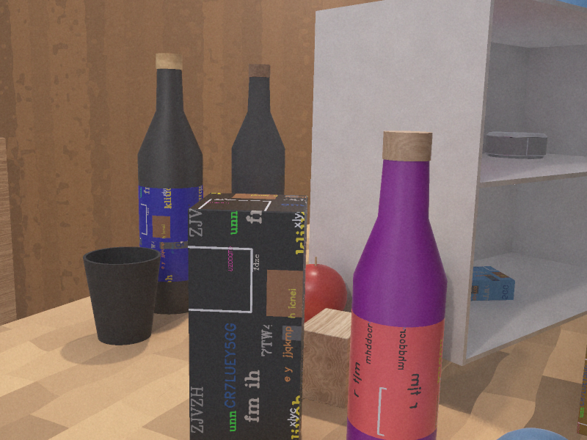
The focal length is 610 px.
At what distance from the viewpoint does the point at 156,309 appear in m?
0.722

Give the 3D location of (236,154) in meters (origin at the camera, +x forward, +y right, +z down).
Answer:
(0.842, -0.078, -0.091)

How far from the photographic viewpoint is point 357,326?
38.7cm

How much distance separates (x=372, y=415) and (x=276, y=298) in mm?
97

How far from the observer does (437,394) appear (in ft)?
1.287

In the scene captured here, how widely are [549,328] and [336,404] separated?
32.4 centimetres

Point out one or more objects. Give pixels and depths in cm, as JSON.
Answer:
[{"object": "box", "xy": [246, 316], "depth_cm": 38.0}, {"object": "cup", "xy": [122, 292], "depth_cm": 60.8}, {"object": "block", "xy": [327, 358], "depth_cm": 50.4}, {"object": "bottle", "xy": [169, 185], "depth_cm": 69.4}]

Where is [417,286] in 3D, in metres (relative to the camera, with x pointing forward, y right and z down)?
(0.366, 0.075, 0.040)

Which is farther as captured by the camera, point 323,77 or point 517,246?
point 517,246

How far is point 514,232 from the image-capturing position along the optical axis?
3.453 ft

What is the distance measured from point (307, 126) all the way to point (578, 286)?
7.101 ft

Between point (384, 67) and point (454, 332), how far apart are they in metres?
0.279

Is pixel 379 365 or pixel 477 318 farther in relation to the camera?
pixel 477 318

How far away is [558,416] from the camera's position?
19.71 inches

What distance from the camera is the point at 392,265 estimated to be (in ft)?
1.210

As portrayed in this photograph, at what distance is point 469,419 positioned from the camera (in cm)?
49.2

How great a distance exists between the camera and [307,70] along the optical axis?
2881mm
